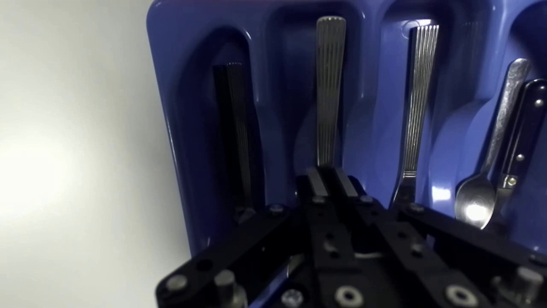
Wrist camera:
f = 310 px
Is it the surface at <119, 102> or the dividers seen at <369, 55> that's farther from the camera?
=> It would be the surface at <119, 102>.
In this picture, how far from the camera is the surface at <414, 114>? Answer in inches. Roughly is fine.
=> About 9 inches.
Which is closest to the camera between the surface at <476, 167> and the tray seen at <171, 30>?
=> The tray seen at <171, 30> is nearer the lens.
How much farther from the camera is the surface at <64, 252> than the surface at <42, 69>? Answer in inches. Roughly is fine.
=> by 3 inches
